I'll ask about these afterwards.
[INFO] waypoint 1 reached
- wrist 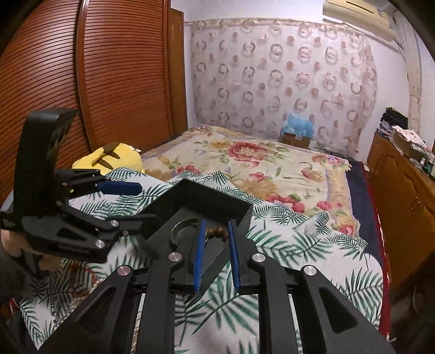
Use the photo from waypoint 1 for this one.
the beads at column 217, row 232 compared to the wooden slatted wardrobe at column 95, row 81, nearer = The beads.
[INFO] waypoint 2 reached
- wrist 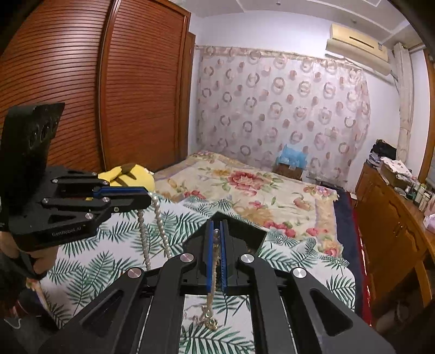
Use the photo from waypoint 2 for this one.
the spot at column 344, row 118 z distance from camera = 1.433 m.
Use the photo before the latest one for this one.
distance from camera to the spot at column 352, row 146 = 1.446 m.
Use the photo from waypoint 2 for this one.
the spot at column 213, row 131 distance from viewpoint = 2.301 m.
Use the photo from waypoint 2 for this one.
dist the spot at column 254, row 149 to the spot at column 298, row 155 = 0.586 m.
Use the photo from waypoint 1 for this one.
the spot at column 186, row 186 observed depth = 0.279 m.
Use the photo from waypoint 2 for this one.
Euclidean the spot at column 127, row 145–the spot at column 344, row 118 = 2.208 m.
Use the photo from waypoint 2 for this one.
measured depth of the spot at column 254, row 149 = 2.142 m.
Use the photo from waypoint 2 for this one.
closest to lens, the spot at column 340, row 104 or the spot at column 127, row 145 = The spot at column 127, row 145.
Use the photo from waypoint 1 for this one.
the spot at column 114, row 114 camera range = 0.813 m.
